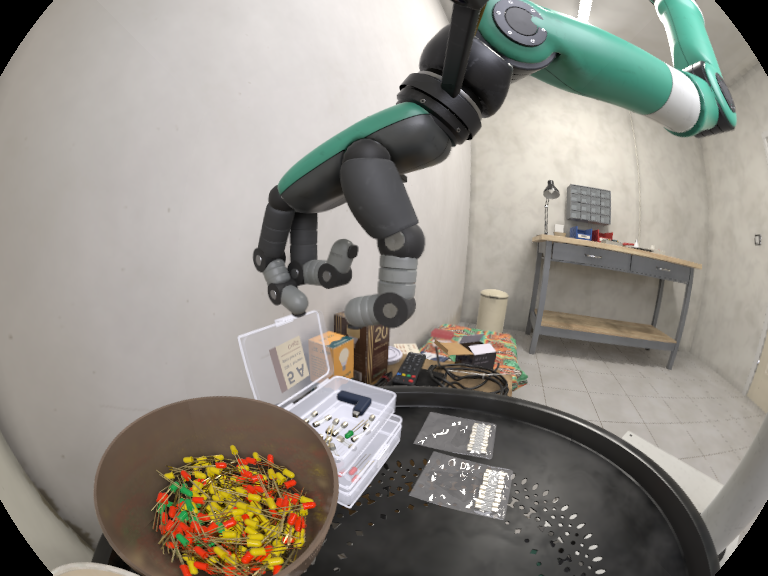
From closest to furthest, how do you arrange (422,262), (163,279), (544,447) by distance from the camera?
(544,447), (163,279), (422,262)

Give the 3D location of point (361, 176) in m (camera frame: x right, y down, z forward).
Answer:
(-0.013, -0.063, 0.140)

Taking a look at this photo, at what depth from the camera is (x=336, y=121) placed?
486 mm

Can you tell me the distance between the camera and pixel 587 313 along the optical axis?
193.9cm

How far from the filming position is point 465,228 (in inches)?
85.44

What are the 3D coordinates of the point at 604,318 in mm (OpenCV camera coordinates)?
(2018, 279, 1817)

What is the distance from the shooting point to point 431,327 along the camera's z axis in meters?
1.45

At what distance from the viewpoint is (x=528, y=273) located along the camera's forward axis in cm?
215.9

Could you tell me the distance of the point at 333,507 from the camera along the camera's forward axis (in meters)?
0.09

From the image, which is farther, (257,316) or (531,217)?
(531,217)

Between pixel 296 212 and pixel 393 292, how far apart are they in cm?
10.9

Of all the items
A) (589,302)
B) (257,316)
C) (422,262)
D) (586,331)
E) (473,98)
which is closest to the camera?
(473,98)

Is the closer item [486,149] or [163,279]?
[163,279]

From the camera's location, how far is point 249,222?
35.2 centimetres

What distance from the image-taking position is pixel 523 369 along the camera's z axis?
4.927 feet

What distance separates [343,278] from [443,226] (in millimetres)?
1318

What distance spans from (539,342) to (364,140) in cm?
232.8

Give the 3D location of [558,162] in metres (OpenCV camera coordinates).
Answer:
(1.595, -1.147, 1.857)

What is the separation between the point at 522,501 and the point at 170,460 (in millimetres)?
286

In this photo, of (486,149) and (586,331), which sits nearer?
(586,331)

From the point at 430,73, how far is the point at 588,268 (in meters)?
2.53

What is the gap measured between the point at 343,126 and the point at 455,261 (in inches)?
59.32

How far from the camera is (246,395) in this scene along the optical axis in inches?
14.75
